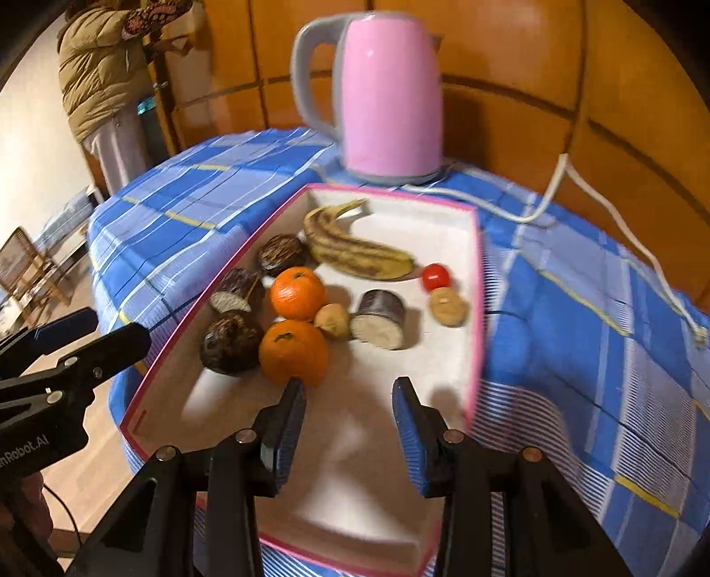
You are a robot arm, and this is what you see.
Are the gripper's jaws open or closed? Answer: Open
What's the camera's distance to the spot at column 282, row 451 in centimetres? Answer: 6.9
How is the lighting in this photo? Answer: Warm indoor light with some shadows
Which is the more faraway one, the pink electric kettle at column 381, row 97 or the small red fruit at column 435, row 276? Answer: pink electric kettle
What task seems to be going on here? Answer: The gripper seems to be getting ready to pick up food items from a tray.
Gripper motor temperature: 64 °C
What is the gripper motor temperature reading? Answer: 64 °C
